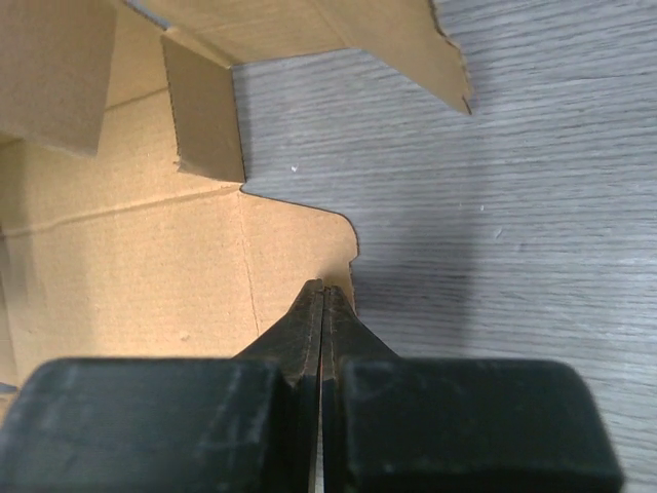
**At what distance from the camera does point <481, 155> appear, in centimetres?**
Its depth is about 12.7cm.

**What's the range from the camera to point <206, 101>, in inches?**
I'd say 5.7in.

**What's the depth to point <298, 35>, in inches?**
I'd estimate 5.3in.

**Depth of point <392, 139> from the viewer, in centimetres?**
13.8cm, roughly.

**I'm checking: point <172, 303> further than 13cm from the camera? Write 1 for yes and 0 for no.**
1

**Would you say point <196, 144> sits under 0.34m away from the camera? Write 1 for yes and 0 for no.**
1

